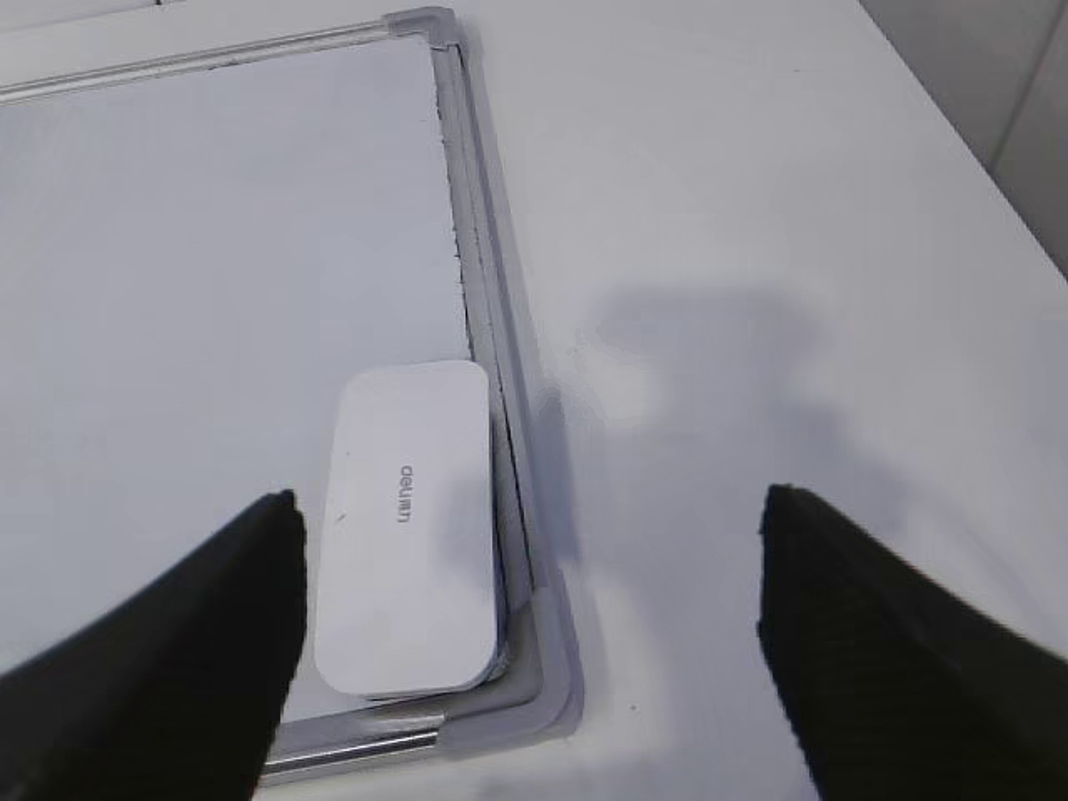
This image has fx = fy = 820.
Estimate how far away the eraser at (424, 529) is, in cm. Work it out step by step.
Actual span ≈ 6.2 cm
Edge pixels: (321, 535), (494, 526)
Span in pixels = √((494 − 321)² + (535 − 526)²) = 173 px
Depth = focal length × actual span ÷ span in pixels = 820 × 6.2 ÷ 173 = 29.4 cm
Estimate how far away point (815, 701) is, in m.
0.101
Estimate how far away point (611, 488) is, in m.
0.331
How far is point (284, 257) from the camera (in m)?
0.416
